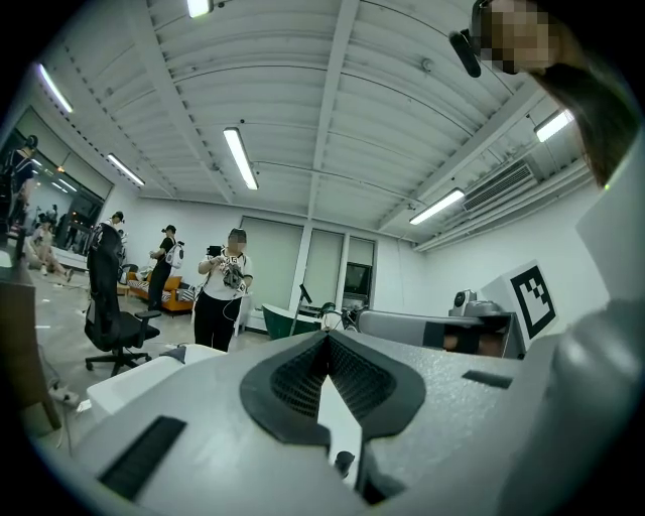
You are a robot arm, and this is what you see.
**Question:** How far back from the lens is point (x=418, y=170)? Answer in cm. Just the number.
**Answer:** 188.3

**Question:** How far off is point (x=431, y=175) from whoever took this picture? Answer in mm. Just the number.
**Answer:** 1875

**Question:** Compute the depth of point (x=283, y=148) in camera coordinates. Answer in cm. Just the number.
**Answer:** 190.5

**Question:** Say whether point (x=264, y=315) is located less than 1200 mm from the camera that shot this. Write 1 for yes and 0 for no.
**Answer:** 0

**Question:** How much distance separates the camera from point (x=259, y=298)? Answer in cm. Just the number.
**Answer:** 316.0

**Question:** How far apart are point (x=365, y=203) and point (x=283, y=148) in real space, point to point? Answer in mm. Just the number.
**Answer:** 1820

